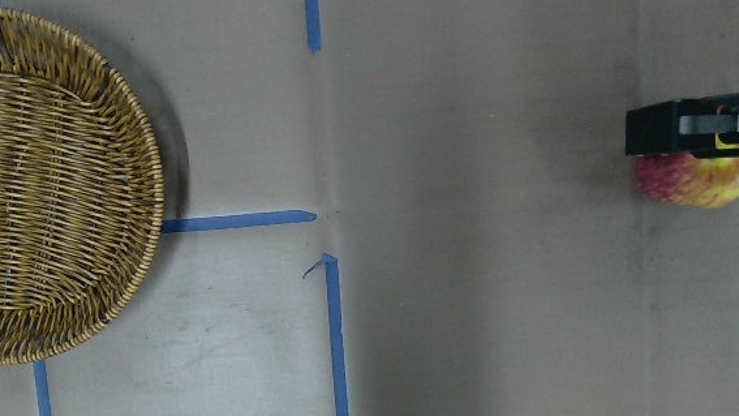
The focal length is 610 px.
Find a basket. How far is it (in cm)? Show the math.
Location: (42, 136)
Endpoints: (34, 16), (34, 360)
Size in the image = 360 - 16 = 344 px
Physical size: about 23.9 cm
Depth = focal length * physical size / size in the image = 610 * 23.9 / 344 = 42.4 cm
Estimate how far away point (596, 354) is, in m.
0.47
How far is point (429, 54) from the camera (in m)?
0.44
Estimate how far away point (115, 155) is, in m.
0.45
